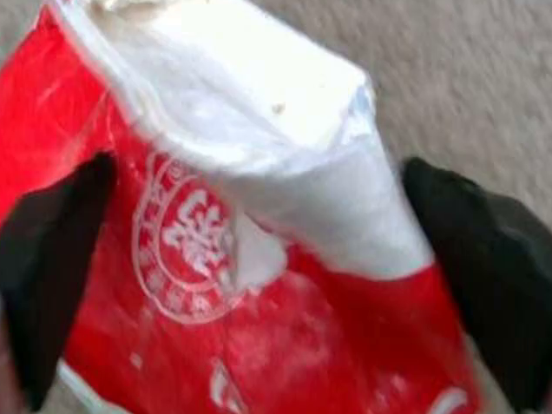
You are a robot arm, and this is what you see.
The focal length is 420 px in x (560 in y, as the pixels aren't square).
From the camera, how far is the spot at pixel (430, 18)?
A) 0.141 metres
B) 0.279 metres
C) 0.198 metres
A)
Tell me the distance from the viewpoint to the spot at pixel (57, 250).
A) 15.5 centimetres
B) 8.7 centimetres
B)
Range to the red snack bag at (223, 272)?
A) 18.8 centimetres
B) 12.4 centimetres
B)
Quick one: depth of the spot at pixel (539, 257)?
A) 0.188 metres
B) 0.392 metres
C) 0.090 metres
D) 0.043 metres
C)
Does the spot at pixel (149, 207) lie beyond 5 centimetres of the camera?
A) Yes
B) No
A)
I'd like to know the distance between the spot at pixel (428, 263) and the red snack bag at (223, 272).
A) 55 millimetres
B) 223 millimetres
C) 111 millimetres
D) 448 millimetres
A)
